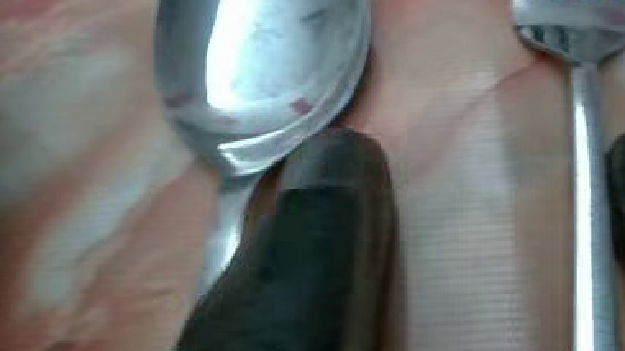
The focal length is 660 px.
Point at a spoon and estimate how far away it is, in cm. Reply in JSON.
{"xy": [263, 27], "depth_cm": 12.2}
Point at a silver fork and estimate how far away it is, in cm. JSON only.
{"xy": [579, 23], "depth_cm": 12.1}
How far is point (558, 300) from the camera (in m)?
0.092
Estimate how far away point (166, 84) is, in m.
0.118
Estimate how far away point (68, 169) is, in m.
0.119
